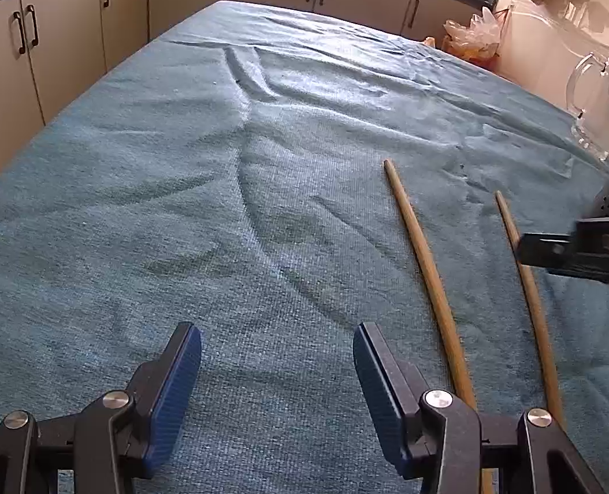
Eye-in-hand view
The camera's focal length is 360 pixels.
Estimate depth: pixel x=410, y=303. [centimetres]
16.4
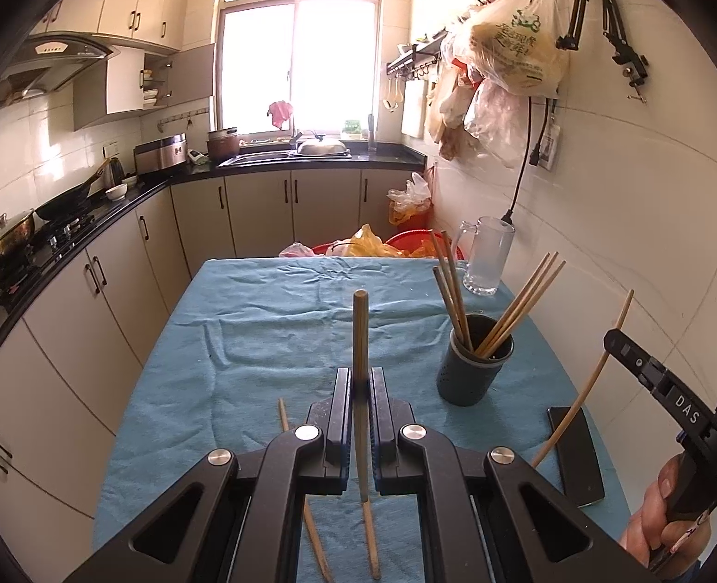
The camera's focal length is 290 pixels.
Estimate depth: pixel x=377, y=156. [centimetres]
148.2
